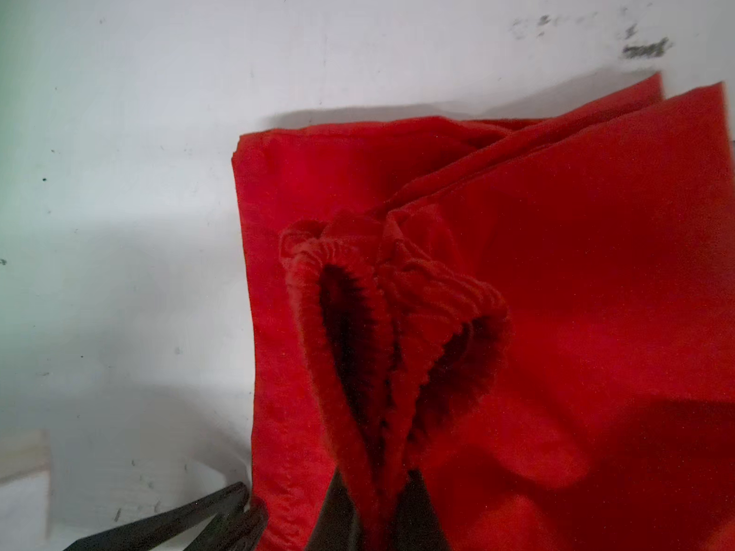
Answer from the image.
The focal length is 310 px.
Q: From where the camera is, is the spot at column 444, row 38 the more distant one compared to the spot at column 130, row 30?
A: no
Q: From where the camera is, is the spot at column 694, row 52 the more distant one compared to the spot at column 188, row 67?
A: no
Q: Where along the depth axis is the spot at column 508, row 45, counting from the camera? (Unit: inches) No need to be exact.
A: The spot at column 508, row 45 sits about 8 inches away.
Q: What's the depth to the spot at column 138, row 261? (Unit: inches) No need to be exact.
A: 9 inches, roughly.
